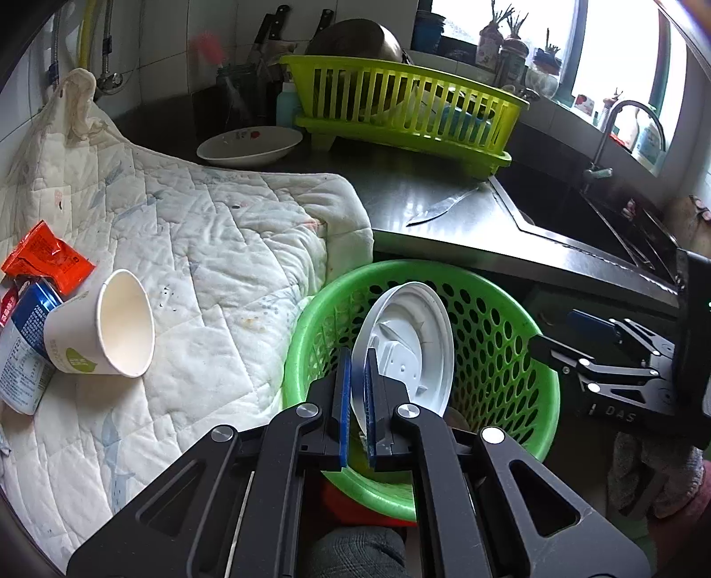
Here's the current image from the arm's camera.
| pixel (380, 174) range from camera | 0.396m. |
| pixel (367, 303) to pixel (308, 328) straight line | 0.101m. |
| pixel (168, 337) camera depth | 0.166m. |
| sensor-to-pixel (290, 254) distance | 0.238m. |
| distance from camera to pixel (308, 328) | 0.237m. |
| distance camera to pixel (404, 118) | 0.384m. |
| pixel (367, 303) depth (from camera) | 0.320m. |
